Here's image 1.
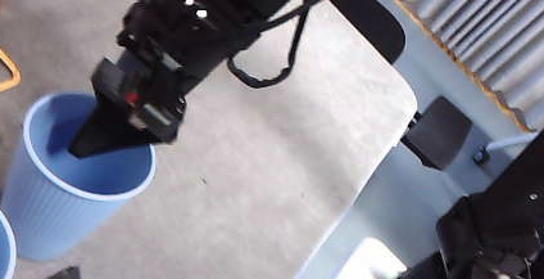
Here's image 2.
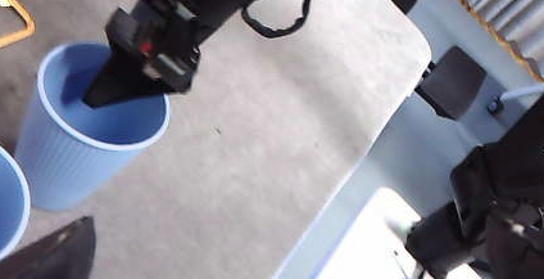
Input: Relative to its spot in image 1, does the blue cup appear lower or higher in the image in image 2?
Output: higher
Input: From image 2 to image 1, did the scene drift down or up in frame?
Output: down
